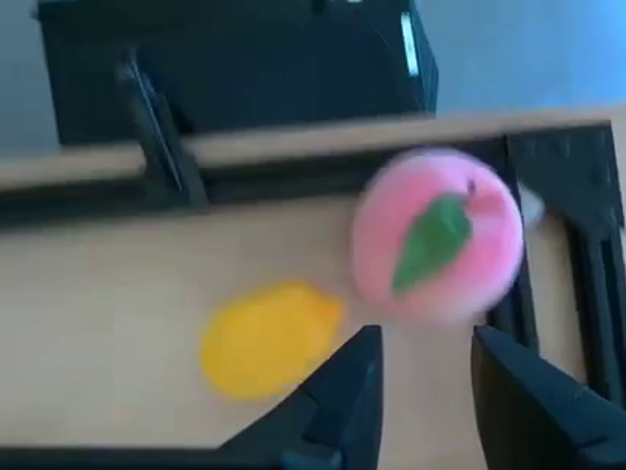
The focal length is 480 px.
[request] A gripper sweeps horizontally across the image from the left edge to the right edge. Which does it pass first, the green leaf or the yellow lemon?
[reply] the yellow lemon
[request] Does moving the yellow lemon leftward, as the camera sees it, eat into the gap between it and the green leaf?
[reply] no
[request] Measuring in pixels up from the bottom edge of the photo, is the yellow lemon at a lesser height than the green leaf?
[reply] yes
